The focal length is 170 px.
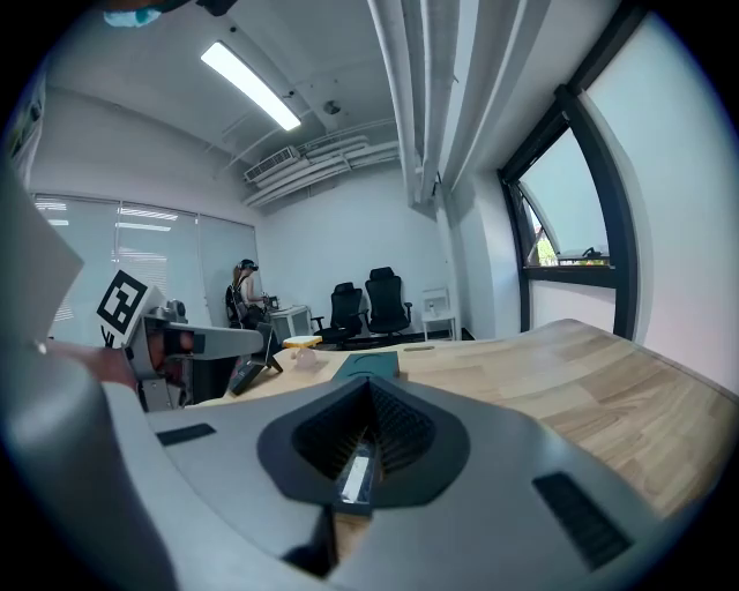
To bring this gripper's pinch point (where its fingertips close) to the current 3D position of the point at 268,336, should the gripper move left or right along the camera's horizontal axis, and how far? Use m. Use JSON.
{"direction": "left", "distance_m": 0.114}

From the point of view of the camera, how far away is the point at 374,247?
8.525 feet

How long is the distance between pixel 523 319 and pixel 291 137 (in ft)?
12.466

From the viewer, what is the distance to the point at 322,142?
2.112 m

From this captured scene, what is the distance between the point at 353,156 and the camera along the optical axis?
6.778 ft

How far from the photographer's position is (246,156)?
2.175m

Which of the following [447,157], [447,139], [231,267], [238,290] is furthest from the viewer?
[231,267]

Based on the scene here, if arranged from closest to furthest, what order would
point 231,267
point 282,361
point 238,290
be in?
point 282,361, point 238,290, point 231,267

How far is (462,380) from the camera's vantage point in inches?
15.49

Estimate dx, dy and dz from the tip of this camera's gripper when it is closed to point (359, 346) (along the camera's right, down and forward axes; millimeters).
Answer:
(-143, 783, 2487)

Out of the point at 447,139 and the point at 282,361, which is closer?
the point at 282,361

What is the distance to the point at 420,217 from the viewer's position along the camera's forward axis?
2.413 meters

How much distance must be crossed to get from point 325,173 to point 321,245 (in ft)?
3.704

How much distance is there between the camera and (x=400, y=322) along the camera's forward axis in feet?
7.151

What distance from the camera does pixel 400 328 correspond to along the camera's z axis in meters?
2.050

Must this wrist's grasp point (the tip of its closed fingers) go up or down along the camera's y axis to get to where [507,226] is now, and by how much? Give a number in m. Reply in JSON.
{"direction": "up", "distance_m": 0.608}

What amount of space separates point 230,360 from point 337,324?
2.408m

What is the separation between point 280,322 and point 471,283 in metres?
2.884

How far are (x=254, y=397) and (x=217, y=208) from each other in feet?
10.258

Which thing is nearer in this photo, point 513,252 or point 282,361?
point 282,361

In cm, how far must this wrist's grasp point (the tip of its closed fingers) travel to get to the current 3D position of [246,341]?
13.8

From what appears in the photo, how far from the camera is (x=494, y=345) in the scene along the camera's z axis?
0.521m

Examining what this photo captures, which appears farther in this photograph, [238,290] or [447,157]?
[238,290]

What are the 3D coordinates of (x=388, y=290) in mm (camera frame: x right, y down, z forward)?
(273, -27, 2489)

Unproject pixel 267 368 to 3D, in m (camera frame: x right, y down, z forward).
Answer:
(-0.433, 0.325, 0.644)

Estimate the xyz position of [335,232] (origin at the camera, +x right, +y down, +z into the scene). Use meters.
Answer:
(-0.549, -0.963, 2.708)

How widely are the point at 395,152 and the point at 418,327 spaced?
8.485 ft
